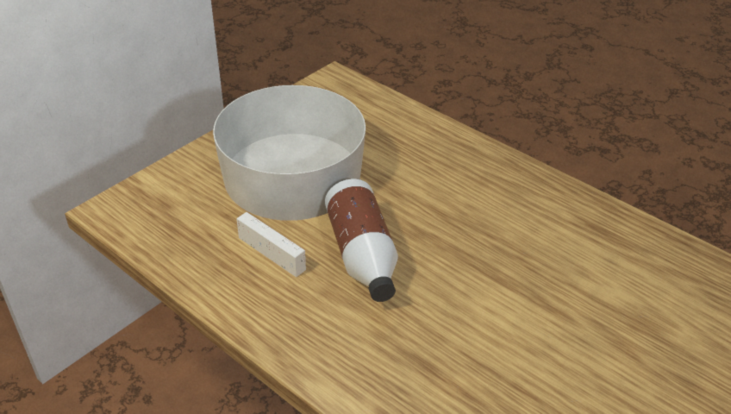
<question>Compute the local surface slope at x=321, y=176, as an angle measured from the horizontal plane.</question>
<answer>~87 degrees</answer>
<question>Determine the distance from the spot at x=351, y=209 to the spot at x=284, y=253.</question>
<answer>~9.9 cm</answer>
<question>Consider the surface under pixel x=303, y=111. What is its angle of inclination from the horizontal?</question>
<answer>~86 degrees</answer>
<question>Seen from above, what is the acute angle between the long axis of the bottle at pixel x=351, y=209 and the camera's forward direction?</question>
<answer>~15 degrees</answer>
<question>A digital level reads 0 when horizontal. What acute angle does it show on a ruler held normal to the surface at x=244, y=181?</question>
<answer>~4 degrees</answer>
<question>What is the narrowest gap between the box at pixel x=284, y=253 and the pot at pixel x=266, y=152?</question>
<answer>~3.0 cm</answer>
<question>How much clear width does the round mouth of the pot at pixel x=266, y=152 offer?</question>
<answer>~20.5 cm</answer>
